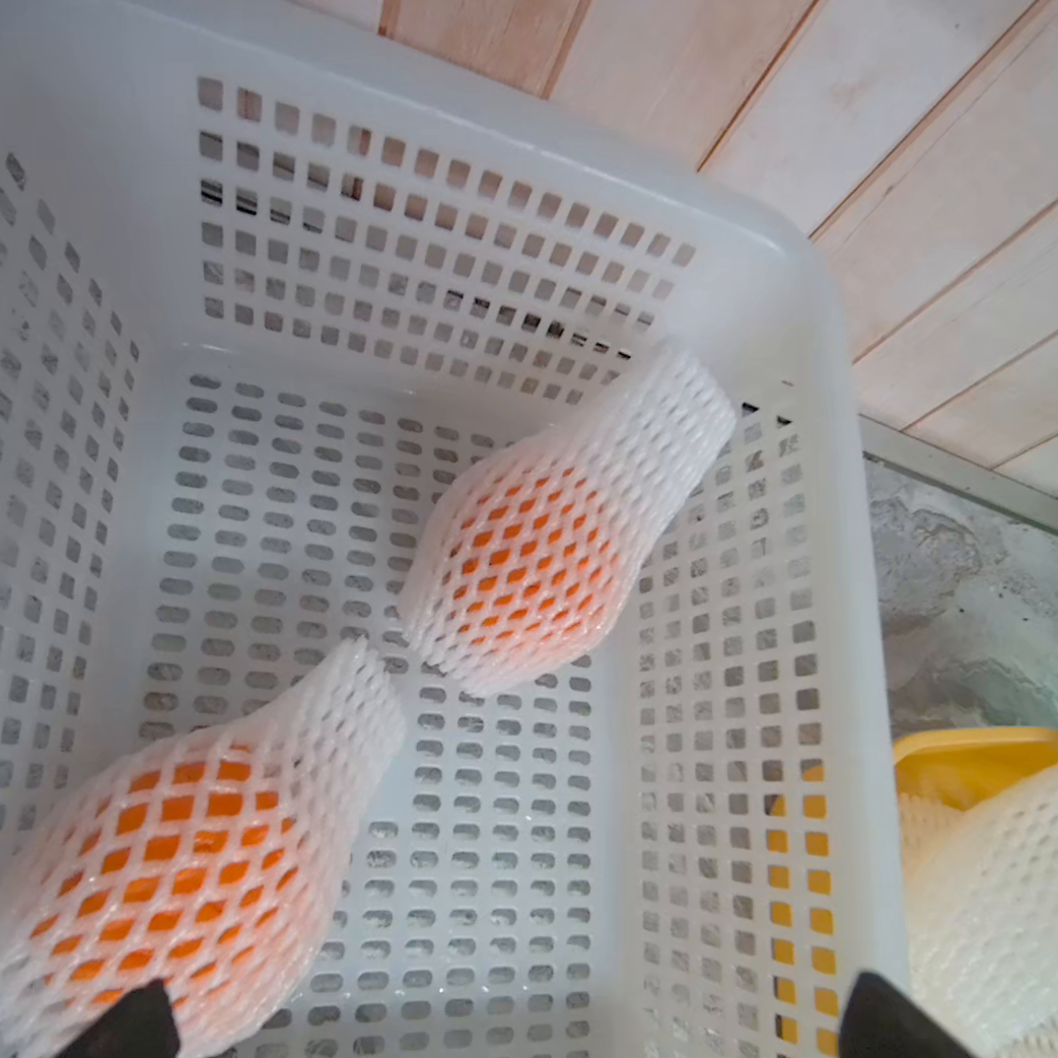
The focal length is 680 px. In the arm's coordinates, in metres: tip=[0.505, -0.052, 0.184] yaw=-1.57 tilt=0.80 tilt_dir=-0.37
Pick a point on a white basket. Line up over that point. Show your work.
White basket: pixel (248, 267)
Where the gripper would land: (344, 896)
Offset right in the picture: about -0.050 m
Offset up in the picture: about 0.191 m
Picture right, in the arm's axes = (cos(yaw), sin(yaw)) = (cos(-1.57), sin(-1.57)) = (0.001, -1.000)
Picture up, in the arm's axes = (-sin(yaw), cos(yaw)) = (1.000, 0.001)
Move = offset right * picture right + offset up * picture up = -0.050 * (0.001, -1.000) + 0.191 * (1.000, 0.001) = (0.191, 0.050) m
New position = tip + move = (0.505, -0.052) + (0.191, 0.050) = (0.696, -0.002) m
Length of the move = sqrt(0.191^2 + 0.050^2) = 0.197 m
Lined up already (within 0.02 m)? 0.197 >= 0.02, so no
